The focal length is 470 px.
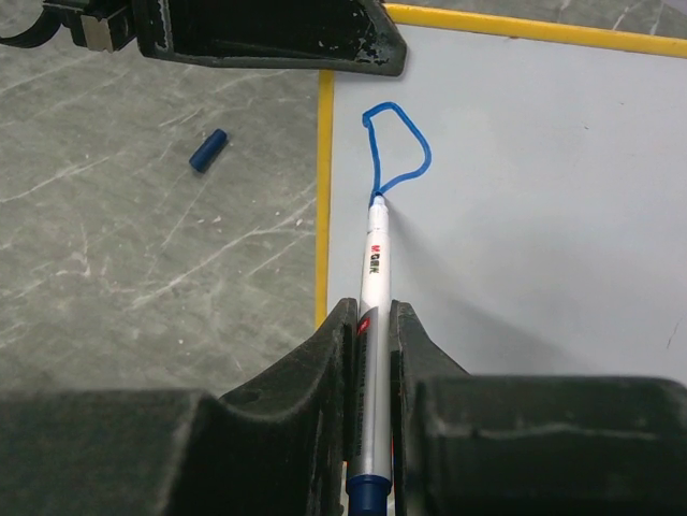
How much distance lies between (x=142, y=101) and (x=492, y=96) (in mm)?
362

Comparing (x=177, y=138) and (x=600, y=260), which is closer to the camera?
(x=600, y=260)

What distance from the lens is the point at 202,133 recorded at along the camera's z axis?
1.412 feet

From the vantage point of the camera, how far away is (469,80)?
0.179 meters

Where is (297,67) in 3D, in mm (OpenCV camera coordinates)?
(-16, -68, 169)

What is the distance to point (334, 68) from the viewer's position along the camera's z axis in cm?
17.1

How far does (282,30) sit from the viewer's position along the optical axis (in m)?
0.162

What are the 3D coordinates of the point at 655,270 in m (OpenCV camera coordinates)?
(0.156, 0.006, 0.216)

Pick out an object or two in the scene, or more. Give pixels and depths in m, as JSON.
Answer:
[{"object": "blue marker cap", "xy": [208, 151], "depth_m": 0.417}, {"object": "silver marker", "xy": [374, 269], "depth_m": 0.161}]

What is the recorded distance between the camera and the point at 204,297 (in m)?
0.384

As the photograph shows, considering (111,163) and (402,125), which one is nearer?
(402,125)

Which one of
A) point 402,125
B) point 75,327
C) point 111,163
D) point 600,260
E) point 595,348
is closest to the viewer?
point 402,125

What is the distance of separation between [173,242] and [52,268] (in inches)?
3.64

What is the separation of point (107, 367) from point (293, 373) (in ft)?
1.070

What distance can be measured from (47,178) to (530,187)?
396 mm

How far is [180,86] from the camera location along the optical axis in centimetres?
44.6

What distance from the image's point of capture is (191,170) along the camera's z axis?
16.50 inches

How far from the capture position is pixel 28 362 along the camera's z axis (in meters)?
0.369
